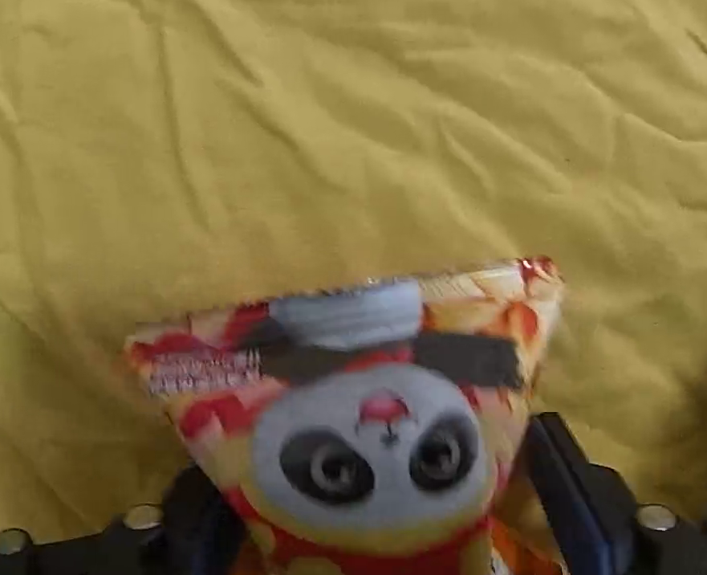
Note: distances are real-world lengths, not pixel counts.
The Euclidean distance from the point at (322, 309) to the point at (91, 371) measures 2.2 inches.
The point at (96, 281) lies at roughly 3.5 inches from the camera.
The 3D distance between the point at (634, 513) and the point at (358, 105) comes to 3.4 inches.
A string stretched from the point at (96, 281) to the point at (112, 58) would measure 1.8 inches.
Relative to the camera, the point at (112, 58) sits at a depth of 3.4 inches.
